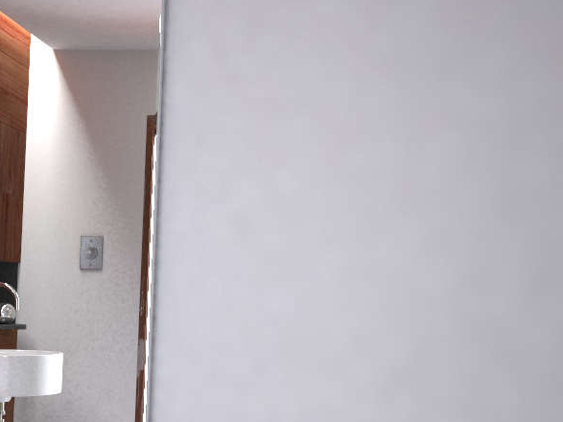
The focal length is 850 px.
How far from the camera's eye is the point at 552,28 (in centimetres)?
145

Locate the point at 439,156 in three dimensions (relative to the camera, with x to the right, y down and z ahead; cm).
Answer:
(27, -9, 145)

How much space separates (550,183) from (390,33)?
1.23ft

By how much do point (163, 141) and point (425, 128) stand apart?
460 mm

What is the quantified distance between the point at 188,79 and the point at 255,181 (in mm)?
221

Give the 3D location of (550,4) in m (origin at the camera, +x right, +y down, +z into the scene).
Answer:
(0.45, -0.35, 1.45)

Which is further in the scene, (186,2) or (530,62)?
(186,2)

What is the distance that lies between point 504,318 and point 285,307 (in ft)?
1.22

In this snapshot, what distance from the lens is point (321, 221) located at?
1469 mm

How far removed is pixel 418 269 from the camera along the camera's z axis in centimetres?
143

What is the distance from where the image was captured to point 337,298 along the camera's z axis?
1449mm

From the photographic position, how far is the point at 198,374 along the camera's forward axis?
147 centimetres

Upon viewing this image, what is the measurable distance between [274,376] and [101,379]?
0.30 m

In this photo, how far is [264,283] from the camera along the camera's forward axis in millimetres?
1471

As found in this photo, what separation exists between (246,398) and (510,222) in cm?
54

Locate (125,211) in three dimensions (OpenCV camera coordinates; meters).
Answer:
(-0.27, 0.00, 1.50)

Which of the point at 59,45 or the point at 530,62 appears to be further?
the point at 59,45

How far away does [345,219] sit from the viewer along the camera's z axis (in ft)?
4.80

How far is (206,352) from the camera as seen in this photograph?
147 centimetres

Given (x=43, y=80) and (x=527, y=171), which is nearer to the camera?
(x=527, y=171)

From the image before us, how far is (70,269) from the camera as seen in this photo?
1505 millimetres
